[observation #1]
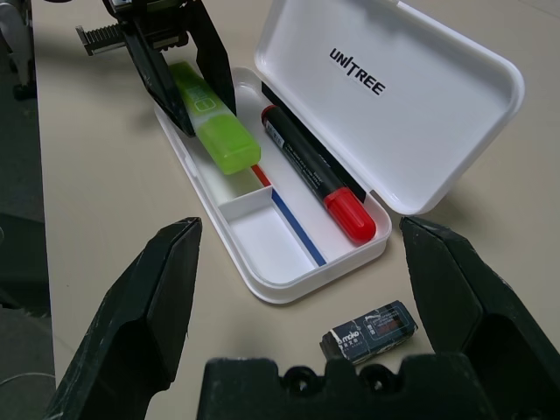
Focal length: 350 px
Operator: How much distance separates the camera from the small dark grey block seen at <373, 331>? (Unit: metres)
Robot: Approximately 0.153 metres.
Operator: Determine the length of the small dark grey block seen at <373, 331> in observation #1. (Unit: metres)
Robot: 0.043 metres, roughly.
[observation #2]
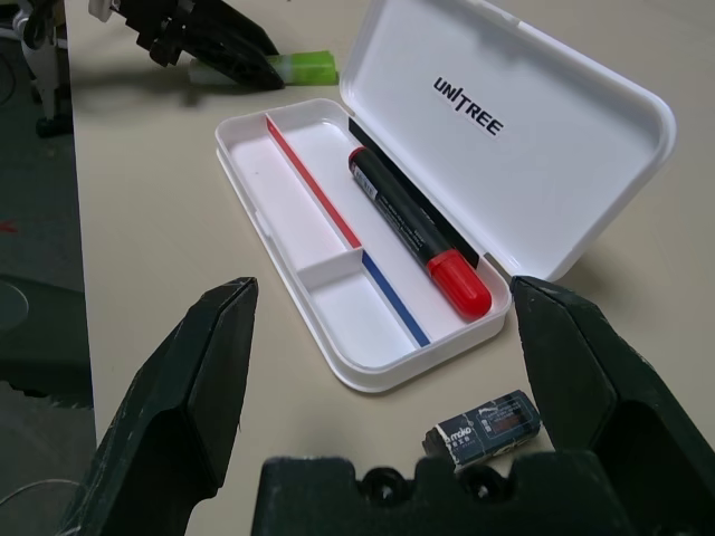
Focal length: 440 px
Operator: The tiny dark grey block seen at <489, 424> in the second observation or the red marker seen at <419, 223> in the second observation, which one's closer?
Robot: The tiny dark grey block.
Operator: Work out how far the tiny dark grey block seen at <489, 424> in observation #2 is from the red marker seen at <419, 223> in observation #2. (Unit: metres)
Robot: Roughly 0.102 metres in a straight line.
